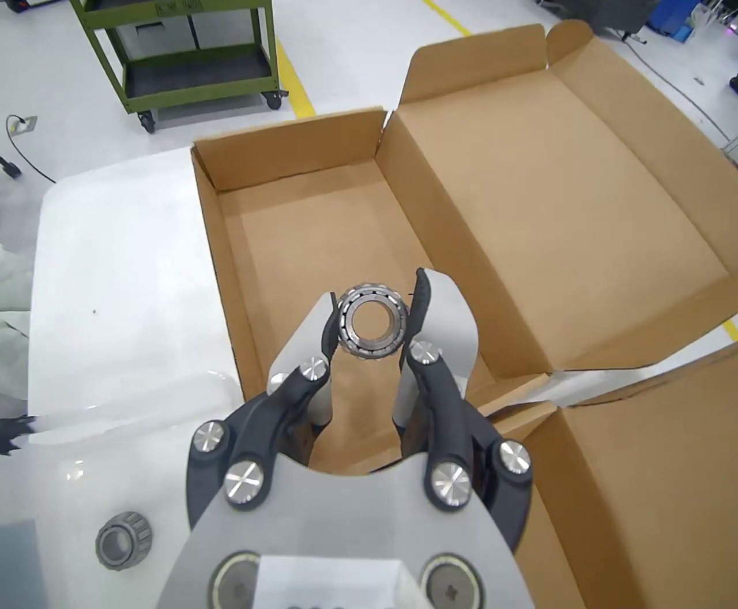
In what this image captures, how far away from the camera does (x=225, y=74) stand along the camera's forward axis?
1.183 metres

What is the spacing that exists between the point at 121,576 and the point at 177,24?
1822 mm

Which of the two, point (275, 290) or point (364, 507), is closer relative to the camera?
point (364, 507)

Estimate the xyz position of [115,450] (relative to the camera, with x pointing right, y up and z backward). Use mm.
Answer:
(-201, -129, -217)

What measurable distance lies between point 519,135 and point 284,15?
91.72 inches

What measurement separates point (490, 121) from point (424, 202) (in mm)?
112

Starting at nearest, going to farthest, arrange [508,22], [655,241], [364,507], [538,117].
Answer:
[364,507] < [655,241] < [538,117] < [508,22]

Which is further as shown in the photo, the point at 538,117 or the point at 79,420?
the point at 538,117

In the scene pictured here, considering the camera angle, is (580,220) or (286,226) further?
(286,226)

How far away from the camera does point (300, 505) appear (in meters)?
0.056

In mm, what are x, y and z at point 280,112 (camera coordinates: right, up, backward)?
(-377, 886, -1314)

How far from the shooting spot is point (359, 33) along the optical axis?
168.2 centimetres

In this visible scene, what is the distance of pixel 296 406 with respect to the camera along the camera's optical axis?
7.9 cm

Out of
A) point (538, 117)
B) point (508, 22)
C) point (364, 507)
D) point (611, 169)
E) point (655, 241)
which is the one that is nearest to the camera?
point (364, 507)

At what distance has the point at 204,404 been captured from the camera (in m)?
0.236

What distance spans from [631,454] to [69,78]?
8.129ft

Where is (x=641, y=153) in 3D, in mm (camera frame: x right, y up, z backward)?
(283, 141, -246)

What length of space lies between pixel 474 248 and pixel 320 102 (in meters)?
1.474

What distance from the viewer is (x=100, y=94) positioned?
128.4 centimetres

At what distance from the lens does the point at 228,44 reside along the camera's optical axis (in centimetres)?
127.5

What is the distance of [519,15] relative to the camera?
2149 mm

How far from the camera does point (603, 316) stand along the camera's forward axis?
0.206 meters

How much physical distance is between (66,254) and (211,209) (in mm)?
182
